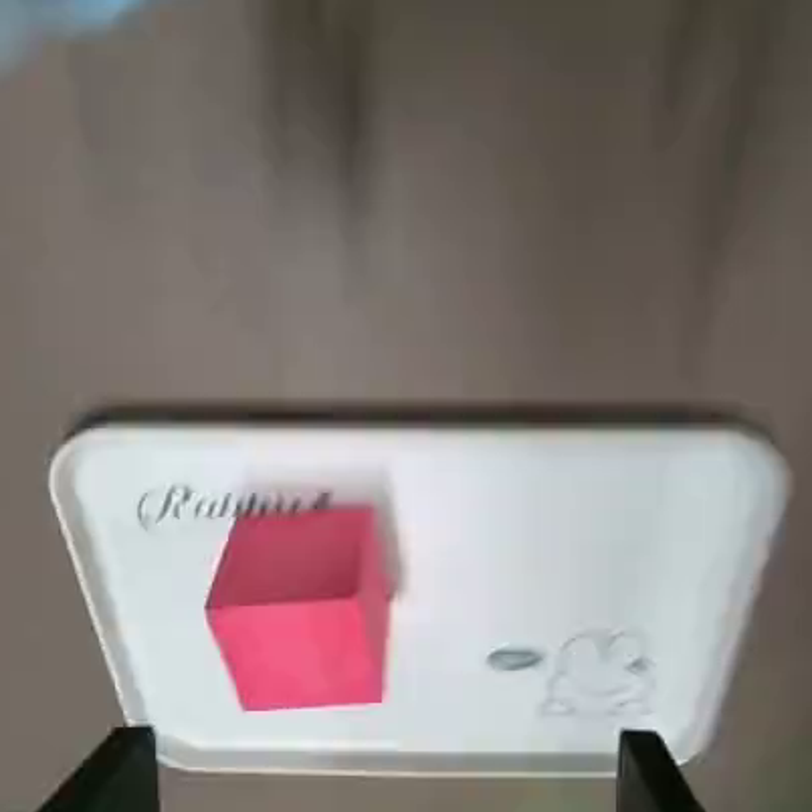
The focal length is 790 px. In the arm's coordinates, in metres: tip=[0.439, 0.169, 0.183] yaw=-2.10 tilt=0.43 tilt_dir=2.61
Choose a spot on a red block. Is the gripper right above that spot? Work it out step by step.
Red block: pixel (297, 606)
Going straight down, the gripper lands at: (418, 372)
Error right in the picture ≈ -0.046 m
Error up in the picture ≈ -0.071 m
Picture right, in the arm's axes = (cos(yaw), sin(yaw)) = (cos(-2.10), sin(-2.10)) = (-0.505, -0.863)
Picture up, in the arm's axes = (-sin(yaw), cos(yaw)) = (0.863, -0.505)
Move = error right * picture right + error up * picture up = -0.046 * (-0.505, -0.863) + (-0.071) * (0.863, -0.505) = (-0.038, 0.076) m
New position = tip + move = (0.439, 0.169) + (-0.038, 0.076) = (0.401, 0.245) m
Distance to move = sqrt((-0.038)^2 + 0.076^2) = 0.085 m
Lined up (within 0.02 m)? 0.085 >= 0.02, so no
